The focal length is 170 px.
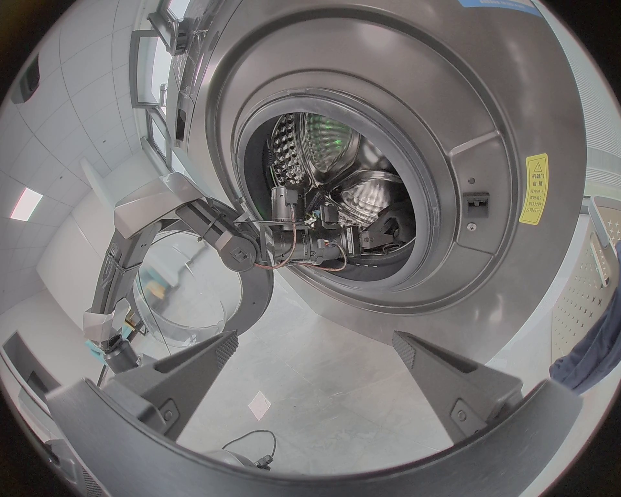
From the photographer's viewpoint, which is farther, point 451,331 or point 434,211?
point 451,331

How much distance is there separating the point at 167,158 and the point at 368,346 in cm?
410.0

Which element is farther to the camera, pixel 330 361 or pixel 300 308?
pixel 300 308

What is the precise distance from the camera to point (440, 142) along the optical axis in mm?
89

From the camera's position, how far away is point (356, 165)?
43.2 cm

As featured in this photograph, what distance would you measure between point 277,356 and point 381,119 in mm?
760

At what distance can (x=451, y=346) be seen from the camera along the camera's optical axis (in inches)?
9.62

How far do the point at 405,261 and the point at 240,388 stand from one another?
783 millimetres

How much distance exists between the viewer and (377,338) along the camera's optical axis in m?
0.452

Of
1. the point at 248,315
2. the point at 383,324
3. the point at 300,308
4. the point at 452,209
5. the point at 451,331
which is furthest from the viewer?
the point at 300,308

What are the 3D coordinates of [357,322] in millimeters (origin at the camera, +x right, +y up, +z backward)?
(131, -208, -440)

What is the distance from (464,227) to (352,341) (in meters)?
0.523

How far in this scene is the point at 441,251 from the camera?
0.147 m

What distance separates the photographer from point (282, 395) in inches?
18.28

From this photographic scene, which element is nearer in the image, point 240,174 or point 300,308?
point 240,174

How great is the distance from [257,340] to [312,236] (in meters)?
0.702

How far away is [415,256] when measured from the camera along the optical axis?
0.566ft

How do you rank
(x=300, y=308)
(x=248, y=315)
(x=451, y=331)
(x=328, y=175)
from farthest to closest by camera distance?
1. (x=300, y=308)
2. (x=328, y=175)
3. (x=248, y=315)
4. (x=451, y=331)

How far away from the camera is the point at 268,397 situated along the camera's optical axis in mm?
473

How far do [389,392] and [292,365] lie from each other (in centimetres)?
35.2

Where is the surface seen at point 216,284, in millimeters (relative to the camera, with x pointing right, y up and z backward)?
(-230, -89, -369)

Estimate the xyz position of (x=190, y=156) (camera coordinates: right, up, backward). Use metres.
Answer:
(-0.293, 0.222, -0.320)

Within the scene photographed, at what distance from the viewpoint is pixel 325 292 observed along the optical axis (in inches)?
15.87
